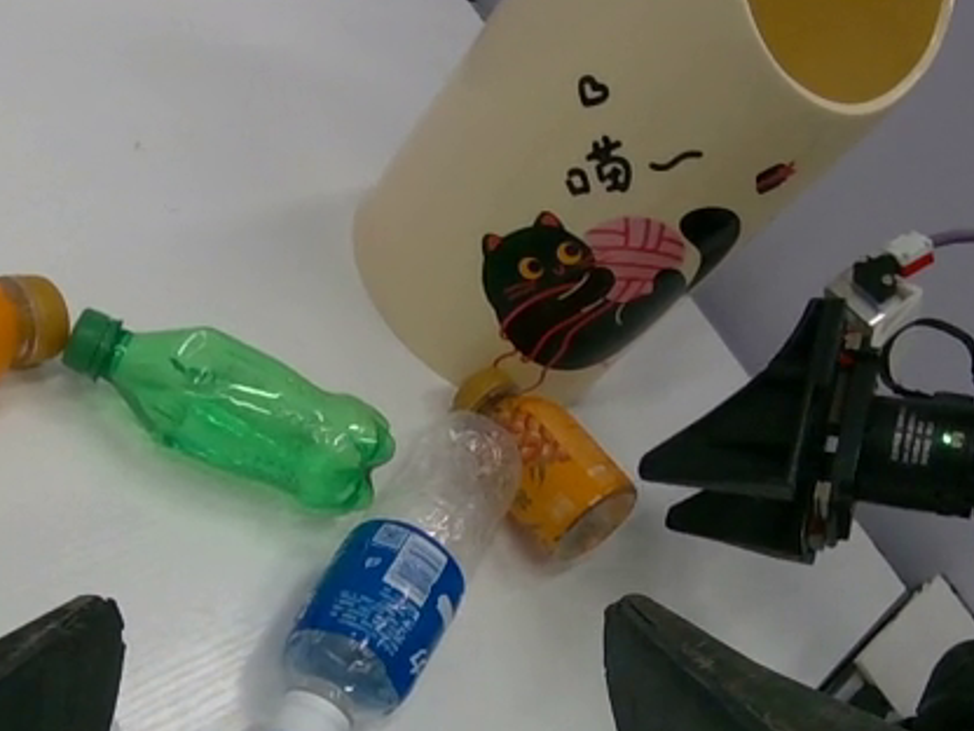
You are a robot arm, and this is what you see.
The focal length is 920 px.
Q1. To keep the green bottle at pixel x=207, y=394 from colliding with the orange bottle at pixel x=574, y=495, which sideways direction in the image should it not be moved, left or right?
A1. Right.

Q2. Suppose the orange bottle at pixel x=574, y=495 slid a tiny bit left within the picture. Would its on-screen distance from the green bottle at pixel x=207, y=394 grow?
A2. No.

